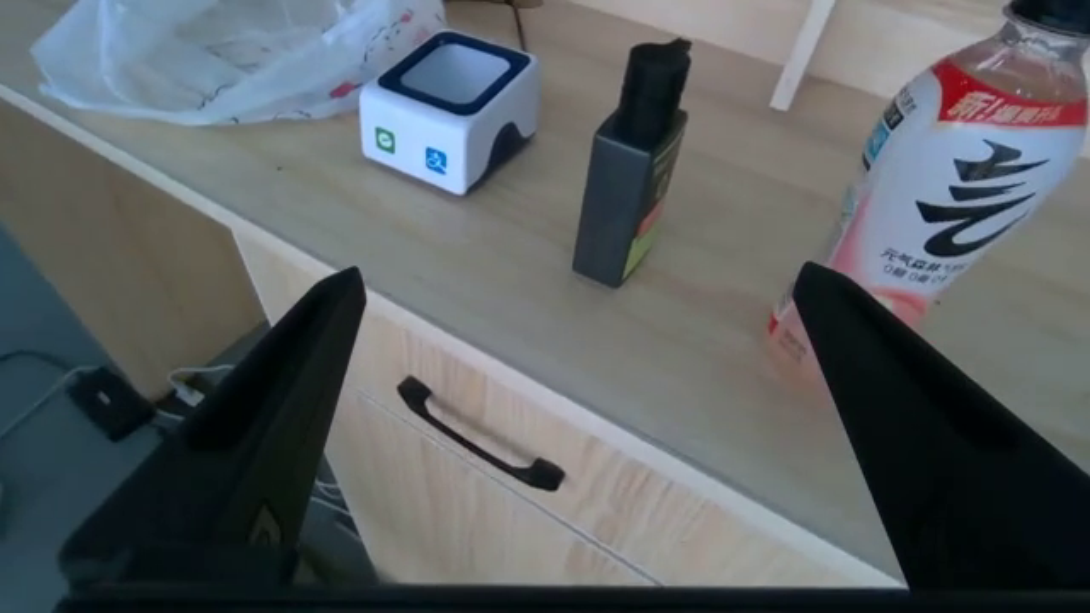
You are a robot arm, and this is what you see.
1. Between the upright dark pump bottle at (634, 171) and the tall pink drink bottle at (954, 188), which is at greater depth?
The upright dark pump bottle.
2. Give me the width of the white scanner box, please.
Roughly 13.0 cm.
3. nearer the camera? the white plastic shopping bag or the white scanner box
The white scanner box.
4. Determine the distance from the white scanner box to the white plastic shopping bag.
Roughly 28.1 cm.
